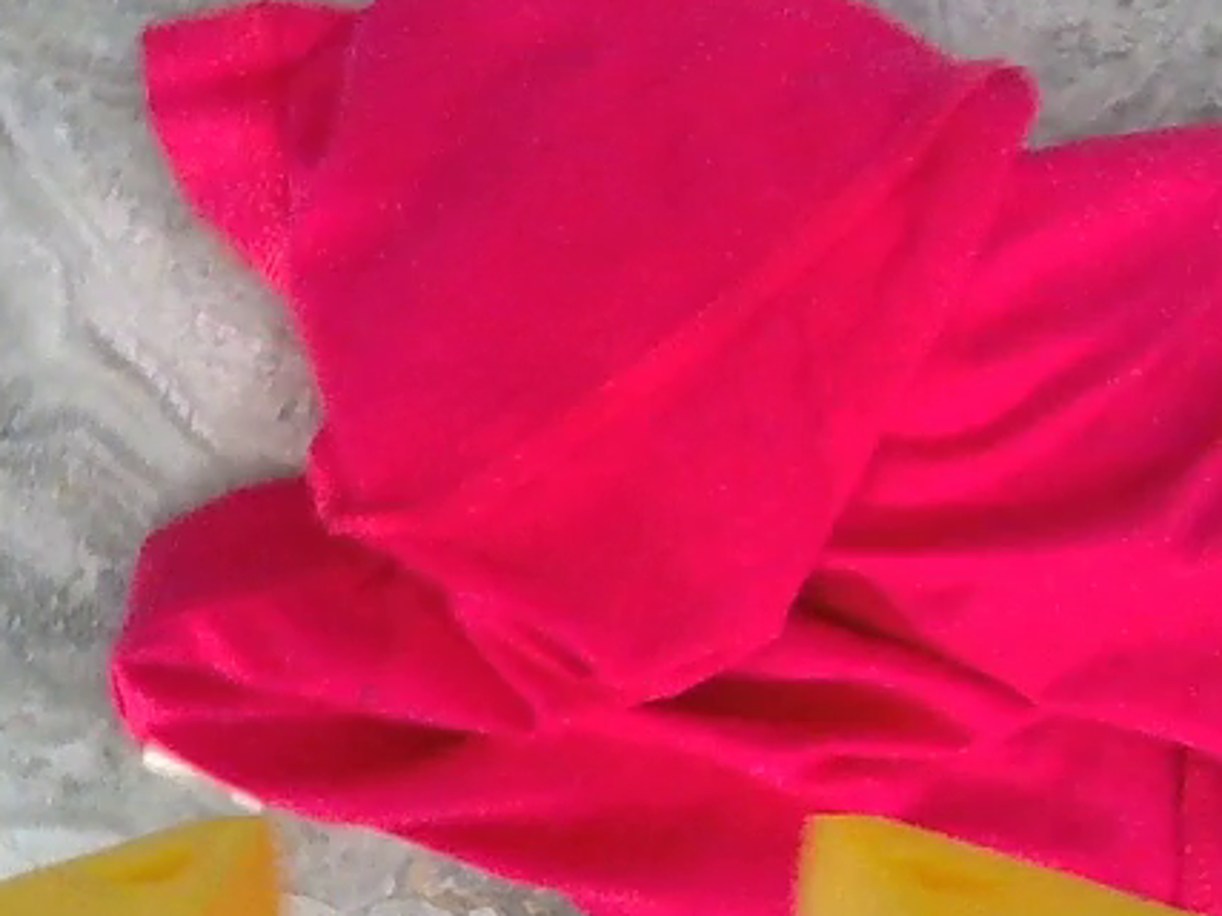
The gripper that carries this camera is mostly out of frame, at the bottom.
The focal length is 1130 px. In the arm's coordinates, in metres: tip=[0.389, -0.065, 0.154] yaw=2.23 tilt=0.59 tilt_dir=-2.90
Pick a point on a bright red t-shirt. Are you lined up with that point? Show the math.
Bright red t-shirt: pixel (742, 427)
Spot straight below the gripper: (382, 712)
Error right in the picture ≈ 0.057 m
Error up in the picture ≈ 0.049 m
Picture right, in the arm's axes = (cos(yaw), sin(yaw)) = (cos(2.23), sin(2.23)) = (-0.612, 0.790)
Picture up, in the arm's axes = (-sin(yaw), cos(yaw)) = (-0.790, -0.612)
Move = error right · picture right + error up · picture up = 0.057 · (-0.612, 0.790) + 0.049 · (-0.790, -0.612) = (-0.074, 0.015) m
Target = tip + move = (0.389, -0.065) + (-0.074, 0.015) = (0.315, -0.050) m
Distance to move = √((-0.074)² + 0.015²) = 0.076 m
Lined up (within 0.02 m)? 0.076 ≥ 0.02, so no
